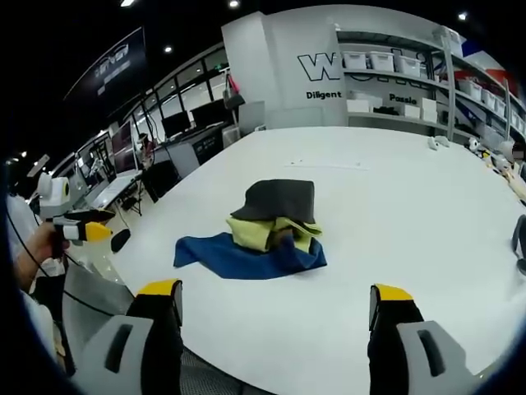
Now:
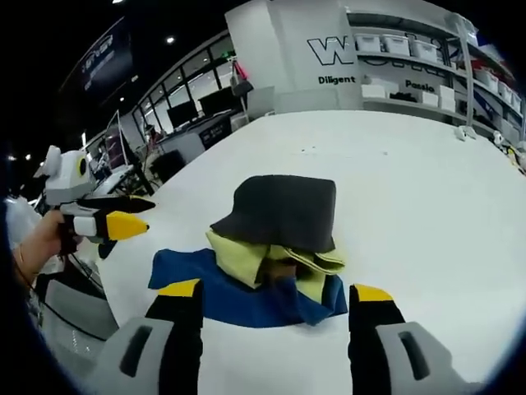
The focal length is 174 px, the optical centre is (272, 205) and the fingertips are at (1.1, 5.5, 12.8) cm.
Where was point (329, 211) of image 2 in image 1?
[309, 199]
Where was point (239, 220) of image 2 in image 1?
[252, 207]
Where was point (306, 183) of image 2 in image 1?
[296, 183]
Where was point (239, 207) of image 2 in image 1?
[251, 200]
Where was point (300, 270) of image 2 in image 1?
[295, 233]
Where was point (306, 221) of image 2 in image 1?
[297, 203]
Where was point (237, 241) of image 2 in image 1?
[251, 221]
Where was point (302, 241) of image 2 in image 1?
[295, 214]
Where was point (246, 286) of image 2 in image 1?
[258, 251]
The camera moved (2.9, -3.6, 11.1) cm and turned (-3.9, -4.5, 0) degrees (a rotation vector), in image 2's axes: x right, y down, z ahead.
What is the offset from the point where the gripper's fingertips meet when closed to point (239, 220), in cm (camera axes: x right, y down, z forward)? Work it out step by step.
In image 1: (252, 207)
Lens distortion: small
Corrected for the turn = (252, 207) rotated by (3.9, 4.5, 0) degrees = (266, 195)
Parallax in x = 266 - 239 = 27 px
Pixels from centre = 266 - 272 = -6 px
Depth = (focal length * move right - pixels from centre * move ahead) / parallax = (174 * 2.9 - (-6) * 11.1) / 27 = (504.6 - (-66.6)) / 27 = 571.2 / 27 = 21.2 cm
Right of the camera: about -4.1 cm
Down from the camera: about 1.7 cm
From the fingertips = (right, down, depth) - fingertips = (-4.1, 1.7, 21.2) - (1.1, 5.5, 12.8) = (-5.2, -3.8, 8.4) cm
Would the fingertips close on that exact spot? no
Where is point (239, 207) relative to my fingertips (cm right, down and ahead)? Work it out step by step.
In image 1: (251, 200)
Lens distortion: small
Corrected for the turn = (251, 200) rotated by (3.9, 4.5, 0) degrees = (265, 188)
Parallax in x = 265 - 239 = 26 px
Pixels from centre = 265 - 272 = -7 px
Depth = (focal length * move right - pixels from centre * move ahead) / parallax = (174 * 2.9 - (-7) * 11.1) / 26 = (504.6 - (-77.7)) / 26 = 582.3 / 26 = 22.4 cm
Right of the camera = (x - centre x) * depth / focal length = (239 - 272) * 22.4 / 174 = -4.2 cm
Down from the camera = (y - centre y) * depth / focal length = (207 - 205) * 22.4 / 174 = 0.3 cm
From the fingertips = (right, down, depth) - fingertips = (-4.2, 0.3, 22.4) - (1.1, 5.5, 12.8) = (-5.3, -5.2, 9.6) cm
Would the fingertips close on that exact spot? no
